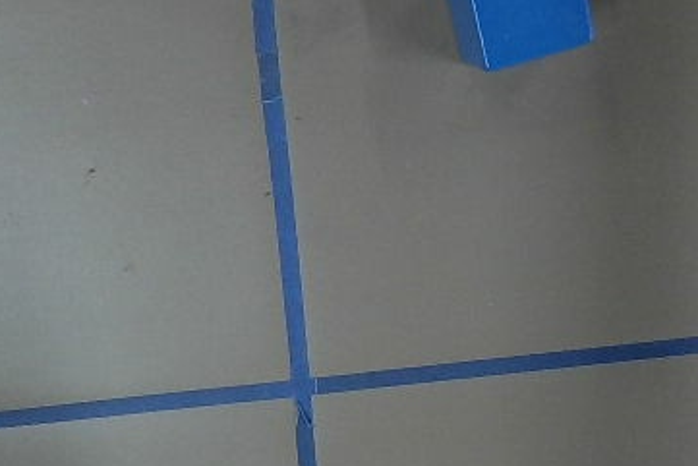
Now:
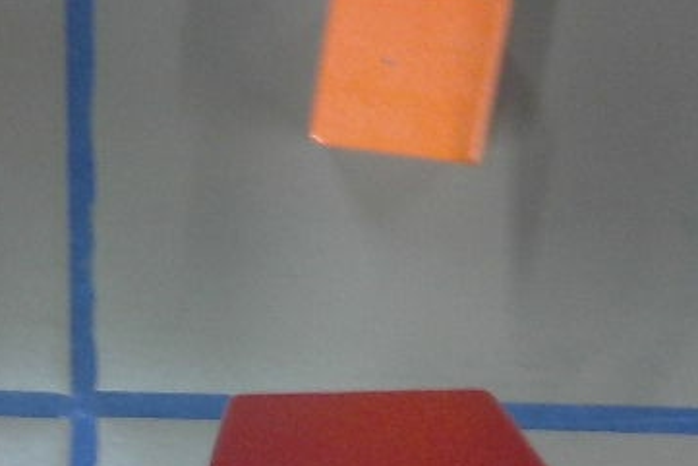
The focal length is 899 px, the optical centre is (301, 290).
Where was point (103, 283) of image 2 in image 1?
out of view
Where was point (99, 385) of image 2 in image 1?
out of view
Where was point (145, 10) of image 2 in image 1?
out of view
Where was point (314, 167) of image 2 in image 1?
out of view
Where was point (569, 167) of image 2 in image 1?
out of view
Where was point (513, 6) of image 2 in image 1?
out of view
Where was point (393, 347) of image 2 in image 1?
out of view
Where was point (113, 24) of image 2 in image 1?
out of view
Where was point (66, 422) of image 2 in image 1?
out of view
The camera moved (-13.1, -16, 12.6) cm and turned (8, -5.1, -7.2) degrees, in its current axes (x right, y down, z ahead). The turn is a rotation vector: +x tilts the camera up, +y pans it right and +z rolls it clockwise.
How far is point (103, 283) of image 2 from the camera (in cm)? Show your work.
Same point in image 1: out of view, so can't triangulate
Depth ≈ 32.0 cm
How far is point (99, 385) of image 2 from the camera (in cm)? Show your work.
Same point in image 1: out of view, so can't triangulate
Depth ≈ 32.7 cm
